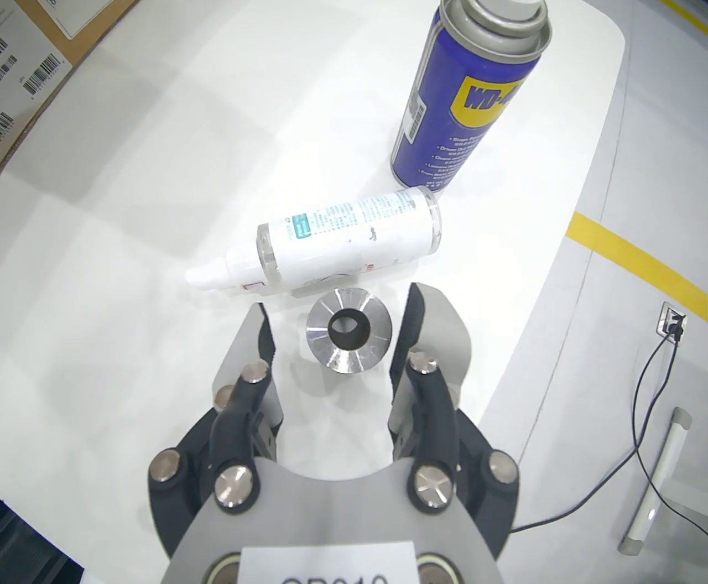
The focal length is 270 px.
the white table at x=138, y=193 distance to camera (cm):
17.2
closer one (the blue spray can at x=470, y=99, point x=506, y=464):
point x=506, y=464
point x=525, y=497 or the white bottle at x=342, y=238 farther away:
point x=525, y=497
point x=479, y=352 → the blue spray can at x=470, y=99 length (cm):
13.6
more distant: point x=615, y=136 or point x=291, y=223:
point x=615, y=136
